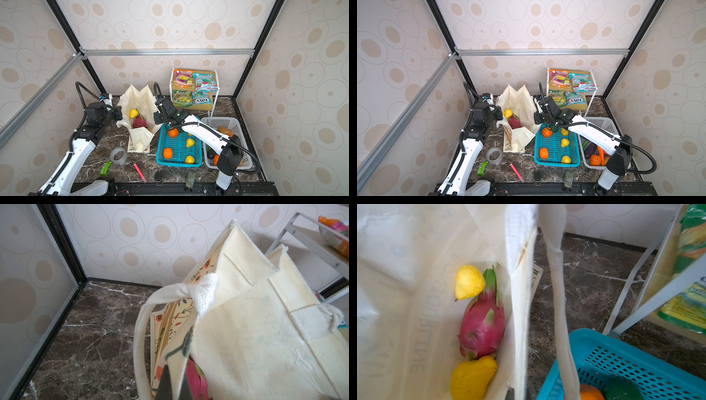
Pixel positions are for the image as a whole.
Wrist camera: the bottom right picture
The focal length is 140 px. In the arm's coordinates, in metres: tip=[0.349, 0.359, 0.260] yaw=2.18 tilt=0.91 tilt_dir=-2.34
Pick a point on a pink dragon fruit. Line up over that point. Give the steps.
Pink dragon fruit: at (483, 324)
Spot straight below the gripper: (542, 385)
Offset right in the image ≈ -0.071 m
Offset up in the image ≈ 0.084 m
Image right, in the arm's axes = (cos(yaw), sin(yaw)) = (cos(2.18), sin(2.18)) = (-0.572, 0.820)
Image up, in the arm's axes = (-sin(yaw), cos(yaw)) = (-0.820, -0.572)
Move = offset right · image right + offset up · image up = -0.071 · (-0.572, 0.820) + 0.084 · (-0.820, -0.572) = (-0.028, -0.106) m
Target = tip + move = (0.349, 0.359) + (-0.028, -0.106) = (0.321, 0.253) m
Distance to move = √((-0.028)² + (-0.106)²) = 0.110 m
Lined up before moving (within 0.02 m)? 0.110 ≥ 0.02, so no
